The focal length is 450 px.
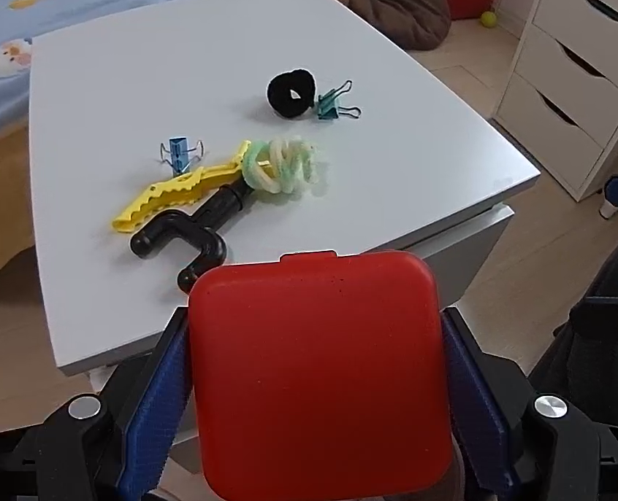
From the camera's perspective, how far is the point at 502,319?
30.94 inches

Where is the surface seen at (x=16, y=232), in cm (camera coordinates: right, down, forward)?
(-43.3, -1.7, 56.5)

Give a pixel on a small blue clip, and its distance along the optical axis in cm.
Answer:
(180, 152), 26.4 cm

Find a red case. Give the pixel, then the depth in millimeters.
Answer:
[318, 374], 101 millimeters

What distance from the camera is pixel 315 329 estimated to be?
0.338 feet

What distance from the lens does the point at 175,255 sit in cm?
24.4

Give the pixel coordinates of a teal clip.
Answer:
(333, 101)

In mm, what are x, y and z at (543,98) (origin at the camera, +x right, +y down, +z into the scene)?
(587, -368, 966)

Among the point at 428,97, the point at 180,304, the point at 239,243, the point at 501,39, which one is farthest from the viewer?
the point at 501,39

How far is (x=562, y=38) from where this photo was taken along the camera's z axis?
0.830 metres

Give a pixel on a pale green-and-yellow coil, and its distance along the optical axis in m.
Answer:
(284, 166), 0.255 m

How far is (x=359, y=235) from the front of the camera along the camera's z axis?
0.262 metres

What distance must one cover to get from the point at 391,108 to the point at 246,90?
4.59 inches

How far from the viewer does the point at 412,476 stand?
97mm

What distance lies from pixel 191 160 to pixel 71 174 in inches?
3.37

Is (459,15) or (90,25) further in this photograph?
(459,15)

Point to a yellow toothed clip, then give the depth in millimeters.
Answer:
[182,192], 258 millimeters

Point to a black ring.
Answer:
(291, 92)

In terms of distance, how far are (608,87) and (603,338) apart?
36.59 inches

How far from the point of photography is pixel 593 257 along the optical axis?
0.889m

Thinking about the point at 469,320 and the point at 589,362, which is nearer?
the point at 589,362

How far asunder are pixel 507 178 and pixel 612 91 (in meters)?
0.758

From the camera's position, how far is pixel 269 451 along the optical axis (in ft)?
0.322
